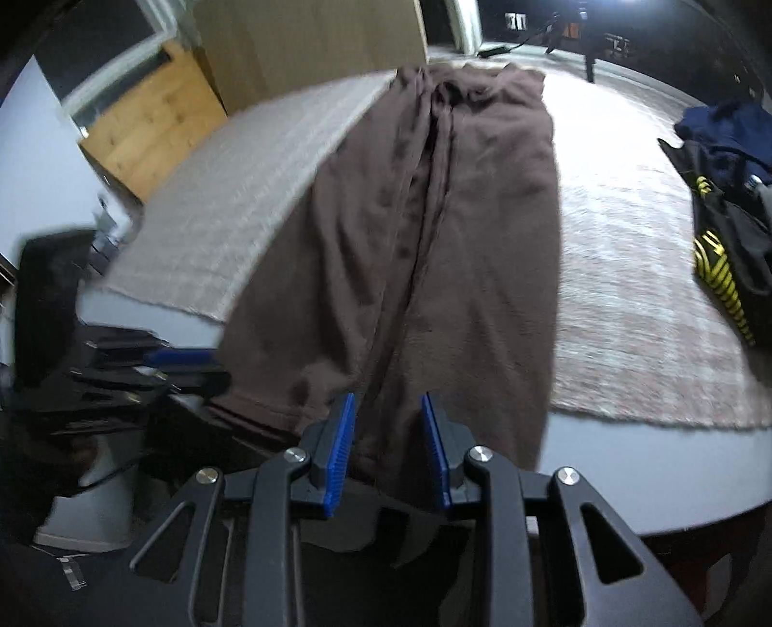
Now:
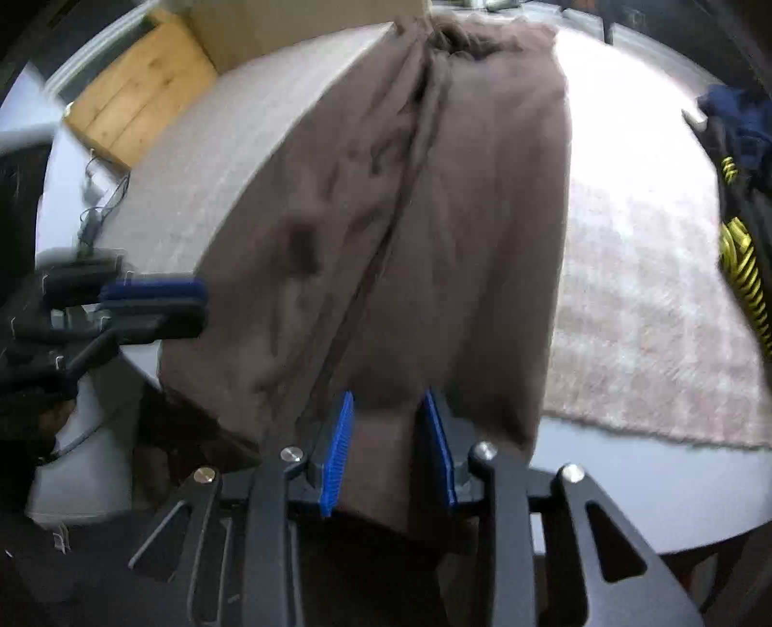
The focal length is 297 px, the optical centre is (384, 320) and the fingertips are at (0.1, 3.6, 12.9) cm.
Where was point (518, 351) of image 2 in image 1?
[525, 358]
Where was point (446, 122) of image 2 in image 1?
[456, 170]
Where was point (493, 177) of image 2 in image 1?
[499, 217]
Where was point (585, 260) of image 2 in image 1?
[572, 283]
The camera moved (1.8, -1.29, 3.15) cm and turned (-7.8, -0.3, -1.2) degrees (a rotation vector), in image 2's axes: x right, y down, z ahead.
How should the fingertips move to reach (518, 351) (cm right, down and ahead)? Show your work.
Match in image 1: (525, 358)
Lens distortion: small
With the camera's turn undone = (525, 358) rotated by (7.8, 0.3, 1.2) degrees = (525, 320)
Disparity in y = 320 - 351 = -31 px
Pixels from centre = 320 - 320 = 0 px
Depth = (focal length * move down - pixels from centre * move ahead) / disparity = (297 * (-1.29) - 0 * 3.15) / (-31) = (-383.13 - 0) / (-31) = -383.13 / (-31) = 12.4 cm
Right of the camera: about 6.0 cm
Down from the camera: about 1.4 cm
Offset = (right, down, depth) - fingertips = (6.0, 1.4, 12.4) - (0.1, 3.6, 12.9) = (5.9, -2.2, -0.5) cm
Between the fingers? no
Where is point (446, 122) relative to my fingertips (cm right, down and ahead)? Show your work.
Match in image 1: (456, 170)
Lens distortion: too large to triangulate
Estimated depth: about 18.3 cm
Right of the camera: about 4.7 cm
Down from the camera: about -14.8 cm
Offset = (right, down, depth) - fingertips = (4.7, -14.8, 18.3) - (0.1, 3.6, 12.9) = (4.6, -18.4, 5.4) cm
Between the fingers? no
